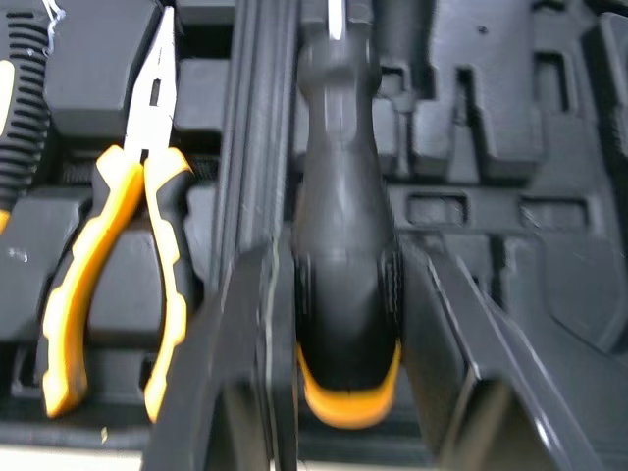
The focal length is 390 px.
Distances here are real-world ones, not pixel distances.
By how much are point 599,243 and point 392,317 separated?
112 mm

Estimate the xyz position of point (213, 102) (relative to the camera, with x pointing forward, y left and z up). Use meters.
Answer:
(0.153, 0.040, 0.052)

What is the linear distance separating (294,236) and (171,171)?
7.9cm

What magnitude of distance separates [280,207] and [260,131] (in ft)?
0.10

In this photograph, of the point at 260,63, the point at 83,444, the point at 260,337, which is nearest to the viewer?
the point at 260,337

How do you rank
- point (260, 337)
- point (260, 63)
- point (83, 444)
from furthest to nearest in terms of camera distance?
1. point (260, 63)
2. point (83, 444)
3. point (260, 337)

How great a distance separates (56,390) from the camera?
0.12 meters

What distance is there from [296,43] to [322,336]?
125mm

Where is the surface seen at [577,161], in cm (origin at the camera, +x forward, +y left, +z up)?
(14.8, -10.2, 2.8)

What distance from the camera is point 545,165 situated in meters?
0.15

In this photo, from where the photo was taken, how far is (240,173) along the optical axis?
14.0 cm

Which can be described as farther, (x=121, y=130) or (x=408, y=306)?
(x=121, y=130)

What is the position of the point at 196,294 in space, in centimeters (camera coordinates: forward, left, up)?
(13.3, 4.1, -2.1)

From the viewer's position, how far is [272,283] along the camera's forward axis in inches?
2.79

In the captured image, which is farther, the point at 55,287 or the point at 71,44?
the point at 71,44

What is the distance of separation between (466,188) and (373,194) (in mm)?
81

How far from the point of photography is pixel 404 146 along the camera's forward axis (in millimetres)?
154

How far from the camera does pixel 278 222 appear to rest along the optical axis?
0.444 feet

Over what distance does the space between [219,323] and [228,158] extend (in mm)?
93

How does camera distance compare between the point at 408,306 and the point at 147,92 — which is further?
the point at 147,92

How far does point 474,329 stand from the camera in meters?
0.06

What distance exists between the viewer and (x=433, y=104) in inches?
6.08

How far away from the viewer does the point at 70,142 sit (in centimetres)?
16.0
